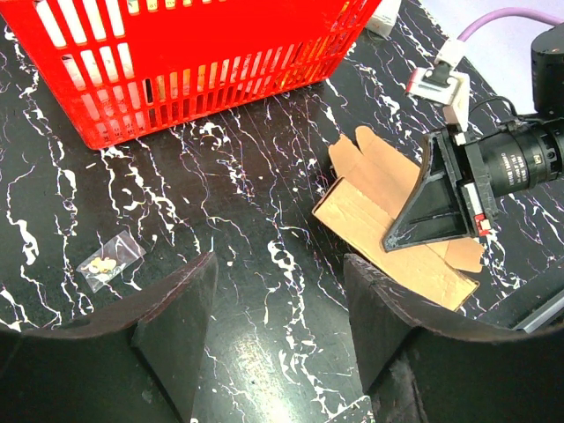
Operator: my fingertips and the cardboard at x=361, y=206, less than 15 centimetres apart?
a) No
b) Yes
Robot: a
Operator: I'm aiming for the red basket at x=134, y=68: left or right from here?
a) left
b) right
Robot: a
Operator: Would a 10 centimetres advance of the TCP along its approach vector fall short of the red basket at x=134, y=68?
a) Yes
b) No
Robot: a
